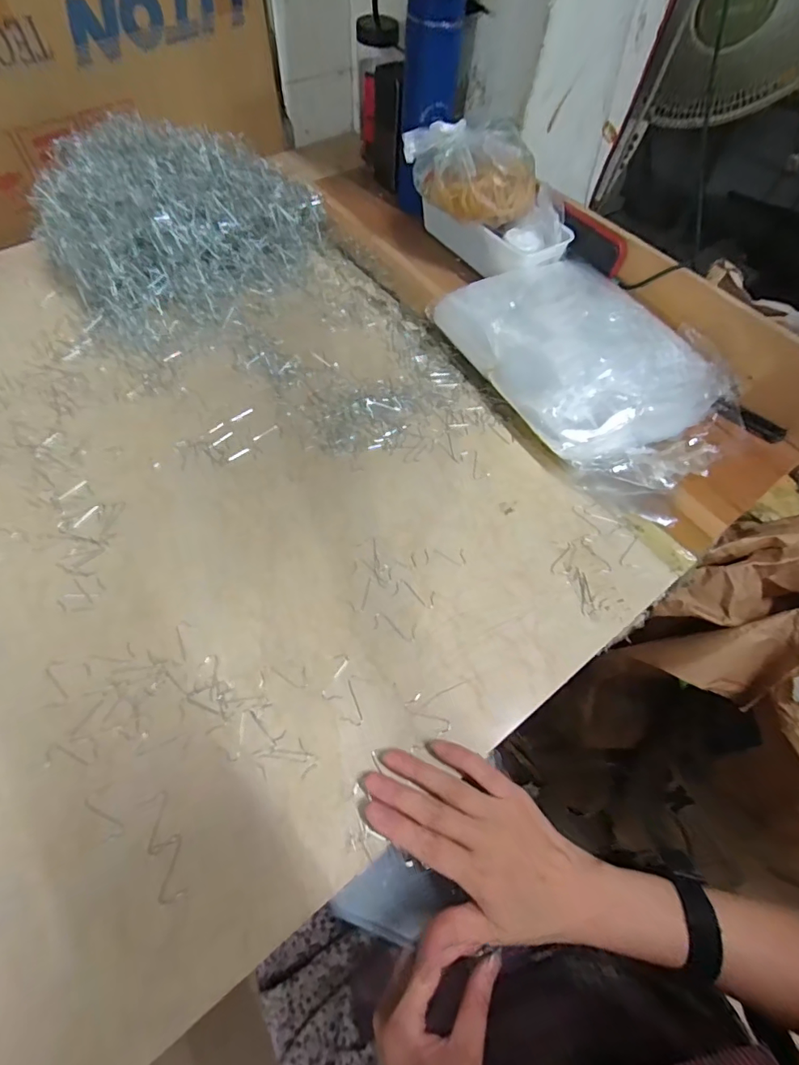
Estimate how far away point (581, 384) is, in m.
0.481
